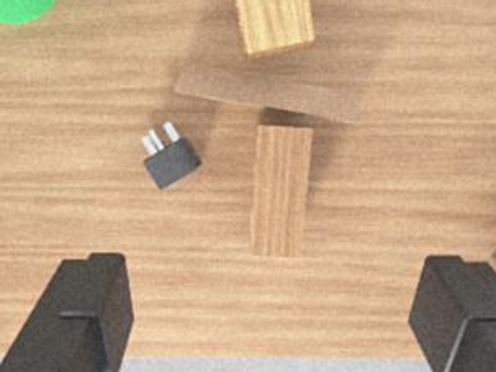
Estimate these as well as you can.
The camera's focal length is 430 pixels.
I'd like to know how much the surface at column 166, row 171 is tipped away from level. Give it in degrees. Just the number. 2
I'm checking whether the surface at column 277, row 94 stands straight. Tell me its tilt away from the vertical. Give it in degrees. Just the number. 28
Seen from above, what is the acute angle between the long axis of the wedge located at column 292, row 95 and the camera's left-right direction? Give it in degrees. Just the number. 10
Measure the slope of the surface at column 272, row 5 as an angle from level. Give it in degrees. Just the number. 0
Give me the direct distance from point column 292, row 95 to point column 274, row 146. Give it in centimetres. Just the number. 5
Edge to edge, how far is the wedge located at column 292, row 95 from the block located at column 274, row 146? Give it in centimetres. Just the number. 1
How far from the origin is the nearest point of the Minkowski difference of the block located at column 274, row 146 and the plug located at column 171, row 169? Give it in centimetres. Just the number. 4
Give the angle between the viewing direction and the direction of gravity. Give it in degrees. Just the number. 8
